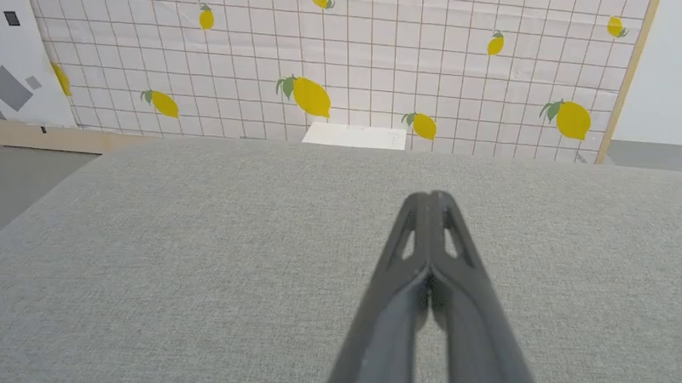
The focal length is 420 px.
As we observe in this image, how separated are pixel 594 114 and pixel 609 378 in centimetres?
79.9

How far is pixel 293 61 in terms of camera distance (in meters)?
0.899

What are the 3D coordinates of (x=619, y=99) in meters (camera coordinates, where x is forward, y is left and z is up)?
(0.804, -0.598, 0.201)

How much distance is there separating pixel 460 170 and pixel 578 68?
59.0 cm

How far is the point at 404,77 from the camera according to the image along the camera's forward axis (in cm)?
87.4

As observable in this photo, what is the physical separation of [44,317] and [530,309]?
0.295 m

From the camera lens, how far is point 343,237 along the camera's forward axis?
0.315 m

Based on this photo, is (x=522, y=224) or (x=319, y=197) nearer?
(x=522, y=224)

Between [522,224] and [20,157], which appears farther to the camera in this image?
[20,157]

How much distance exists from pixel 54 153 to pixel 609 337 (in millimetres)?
1307

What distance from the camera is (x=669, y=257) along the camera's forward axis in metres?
0.277

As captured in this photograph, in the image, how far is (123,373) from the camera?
0.239 metres

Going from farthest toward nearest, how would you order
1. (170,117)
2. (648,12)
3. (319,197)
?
(170,117) → (648,12) → (319,197)

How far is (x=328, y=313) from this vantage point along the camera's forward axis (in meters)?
0.259

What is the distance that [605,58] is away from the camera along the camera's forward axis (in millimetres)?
765

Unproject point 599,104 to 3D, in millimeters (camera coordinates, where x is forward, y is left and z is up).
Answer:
(819, -560, 191)

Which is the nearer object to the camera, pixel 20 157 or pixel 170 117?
pixel 170 117

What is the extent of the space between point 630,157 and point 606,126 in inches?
11.56

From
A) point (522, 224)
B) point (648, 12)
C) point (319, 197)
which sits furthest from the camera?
point (648, 12)

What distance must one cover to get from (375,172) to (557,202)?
0.555 ft

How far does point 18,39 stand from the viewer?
38.72 inches

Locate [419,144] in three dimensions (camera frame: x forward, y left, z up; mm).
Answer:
(936, -178, 110)

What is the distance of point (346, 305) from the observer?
262 millimetres
